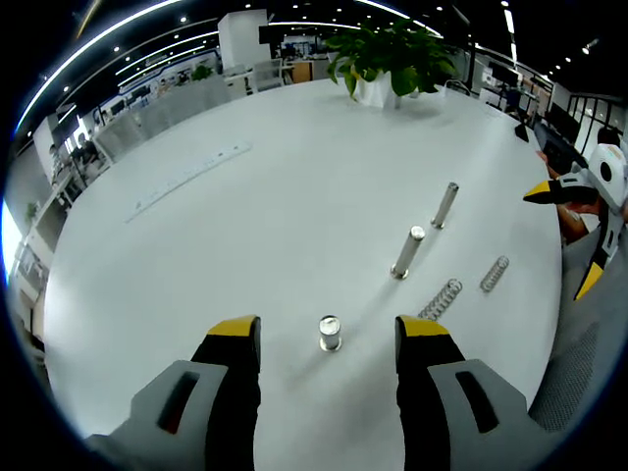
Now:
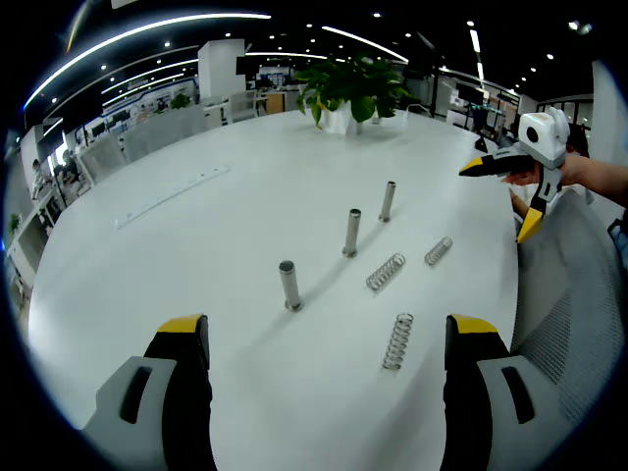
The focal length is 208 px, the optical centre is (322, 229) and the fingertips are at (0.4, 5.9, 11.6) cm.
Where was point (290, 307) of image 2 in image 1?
[328, 348]
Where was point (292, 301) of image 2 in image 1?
[331, 342]
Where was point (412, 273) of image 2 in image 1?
[468, 301]
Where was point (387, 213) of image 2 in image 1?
[441, 220]
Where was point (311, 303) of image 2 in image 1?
[354, 341]
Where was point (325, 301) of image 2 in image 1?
[371, 338]
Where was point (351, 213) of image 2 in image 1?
[411, 237]
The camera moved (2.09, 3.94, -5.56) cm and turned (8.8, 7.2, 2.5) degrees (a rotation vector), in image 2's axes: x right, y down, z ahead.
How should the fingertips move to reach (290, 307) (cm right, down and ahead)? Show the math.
Same point in image 1: (328, 348)
Lens distortion: too large to triangulate
Estimated depth: about 18.0 cm
Right of the camera: about -2.9 cm
Down from the camera: about 7.2 cm
Offset = (right, down, depth) - fingertips = (-2.9, 7.2, 18.0) - (0.4, 5.9, 11.6) = (-3.3, 1.3, 6.4) cm
If I closed now, would that point be between the fingertips? no
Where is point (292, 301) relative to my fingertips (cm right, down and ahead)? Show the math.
Same point in image 1: (331, 342)
Lens distortion: too large to triangulate
Estimated depth: about 17.3 cm
Right of the camera: about -2.6 cm
Down from the camera: about 6.3 cm
Offset = (right, down, depth) - fingertips = (-2.6, 6.3, 17.3) - (0.4, 5.9, 11.6) = (-3.0, 0.4, 5.7) cm
If I closed now, would that point be between the fingertips? no
